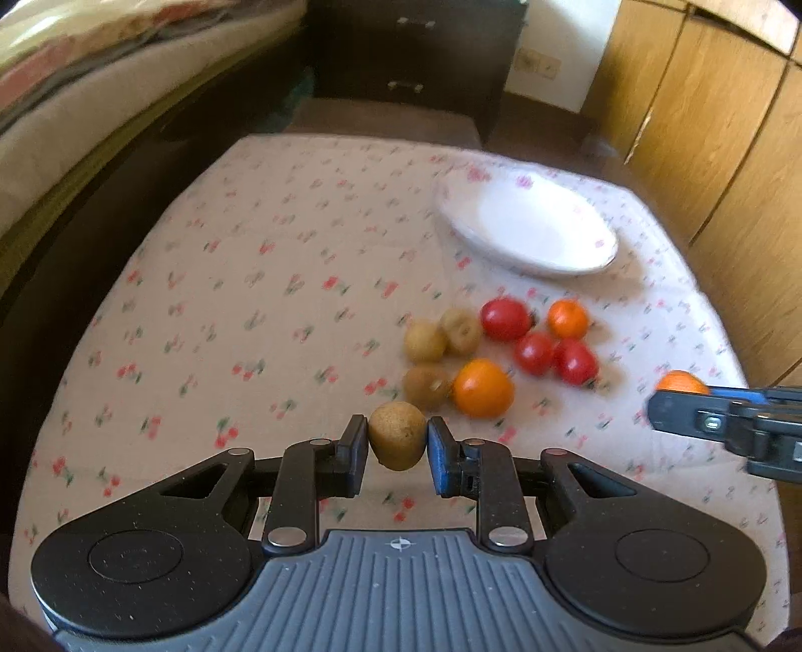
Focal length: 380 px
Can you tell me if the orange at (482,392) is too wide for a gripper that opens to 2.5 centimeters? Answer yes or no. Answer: Yes
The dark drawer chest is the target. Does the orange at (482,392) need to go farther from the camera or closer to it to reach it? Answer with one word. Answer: Farther
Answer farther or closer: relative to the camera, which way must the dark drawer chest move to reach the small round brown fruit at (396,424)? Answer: Closer
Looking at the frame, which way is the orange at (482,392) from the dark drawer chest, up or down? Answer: Down
